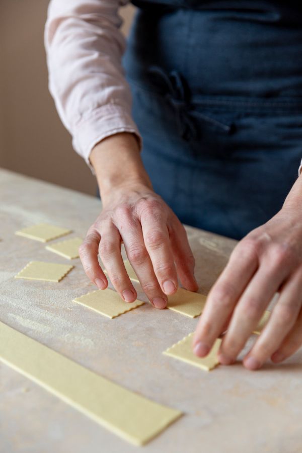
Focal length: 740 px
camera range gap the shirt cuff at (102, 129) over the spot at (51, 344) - 23.1 cm
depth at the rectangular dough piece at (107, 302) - 75.6 cm
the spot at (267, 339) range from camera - 64.4 cm
